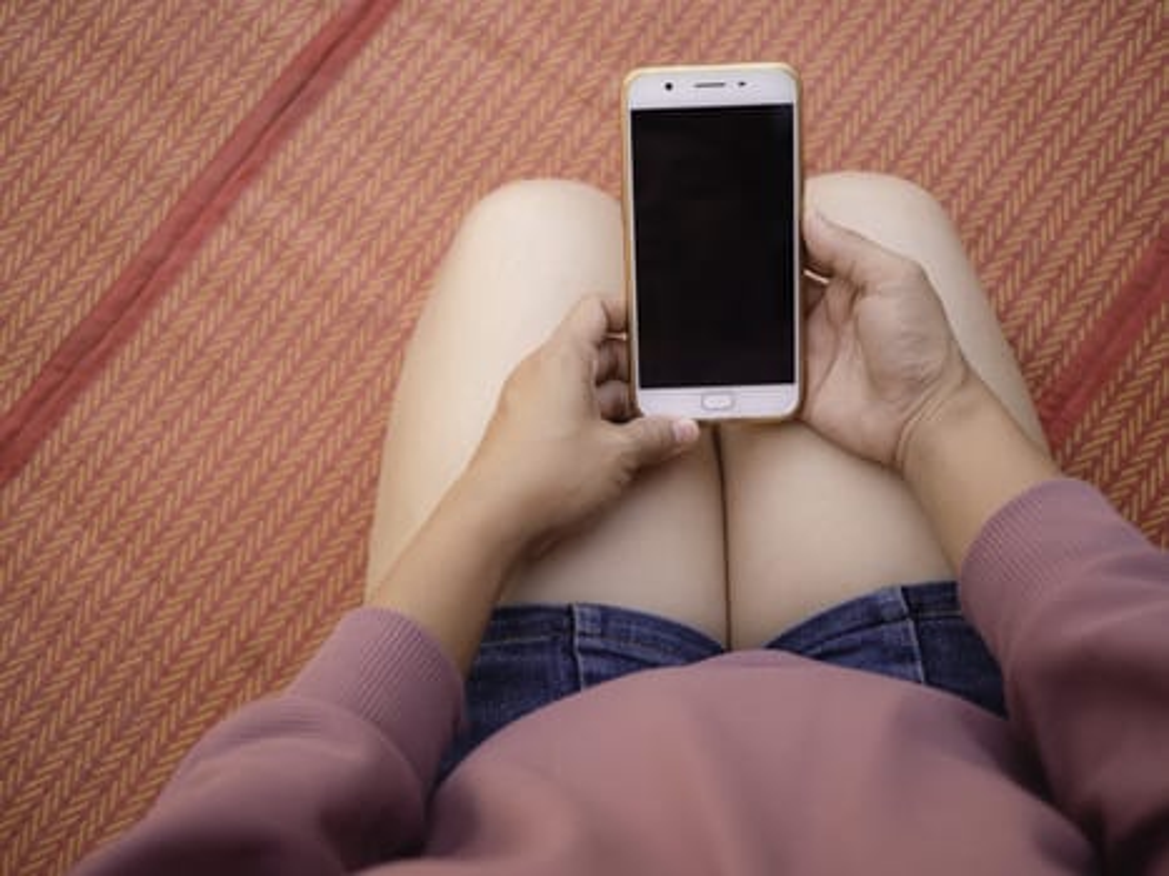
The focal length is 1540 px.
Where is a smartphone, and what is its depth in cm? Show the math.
Location: (714, 241)
Edge pixels: (709, 66), (717, 419)
Size in pixels = √((717 - 709)² + (419 - 66)²) = 353 px
Real size ≈ 17.0 cm
Depth = focal length × real size / size in pixels = 1540 × 17.0 / 353 = 74.2 cm
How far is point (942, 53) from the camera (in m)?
0.972
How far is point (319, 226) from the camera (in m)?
0.979
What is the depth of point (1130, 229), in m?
0.936
